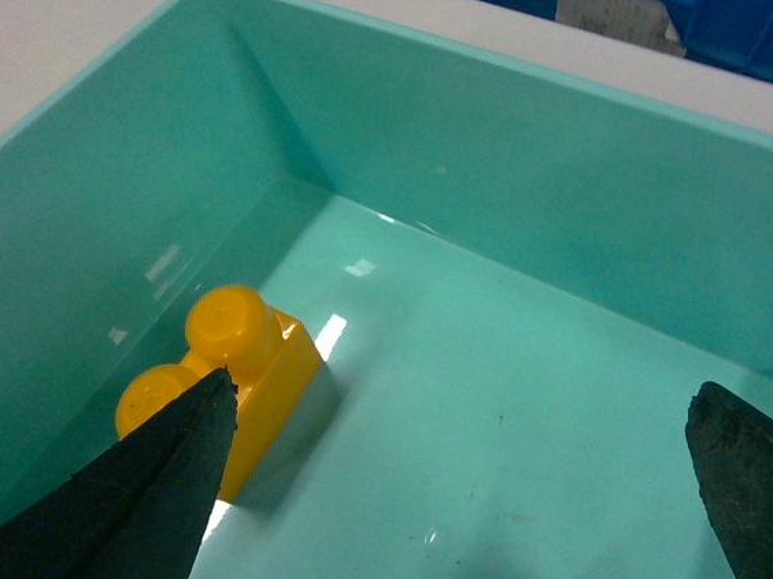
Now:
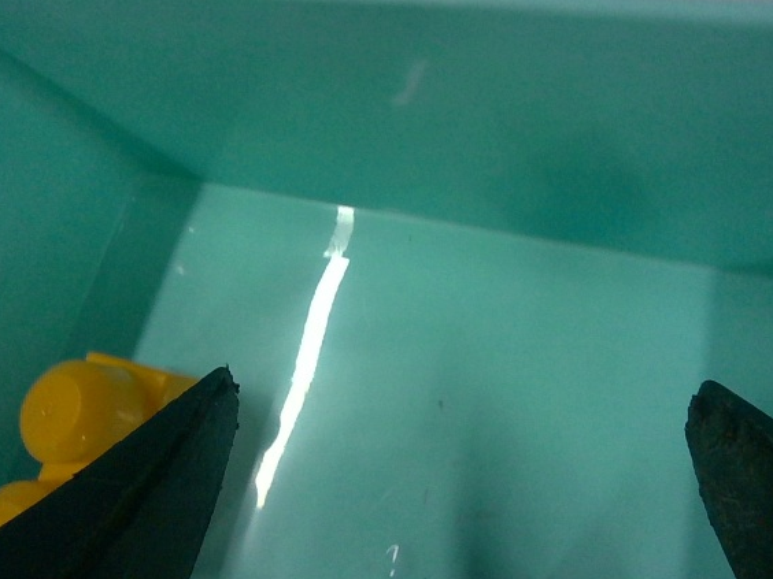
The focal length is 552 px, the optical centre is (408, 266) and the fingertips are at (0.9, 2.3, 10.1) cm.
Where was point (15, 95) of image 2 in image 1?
[236, 77]
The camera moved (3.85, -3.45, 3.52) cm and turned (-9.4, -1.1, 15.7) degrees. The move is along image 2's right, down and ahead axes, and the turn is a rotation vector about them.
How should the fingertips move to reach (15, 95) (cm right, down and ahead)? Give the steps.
Same point in image 1: (236, 77)
Lens distortion: small
With the camera's turn undone = (236, 77) rotated by (9.4, 1.1, -15.7) degrees = (177, 29)
Shift in x = 177 - 15 = 162 px
Pixels from centre = 177 - 408 = -231 px
Depth = (focal length * move right - pixels from centre * move ahead) / shift = (552 * 3.85 - (-231) * 3.52) / 162 = (2125.2 - (-813.12)) / 162 = 2938.32 / 162 = 18.1 cm
Right of the camera = (x - centre x) * depth / focal length = (15 - 408) * 18.1 / 552 = -12.9 cm
Down from the camera = (y - centre y) * depth / focal length = (95 - 266) * 18.1 / 552 = -5.6 cm
Offset = (right, down, depth) - fingertips = (-12.9, -5.6, 18.1) - (0.9, 2.3, 10.1) = (-13.8, -7.9, 8.0) cm
Between the fingers? no
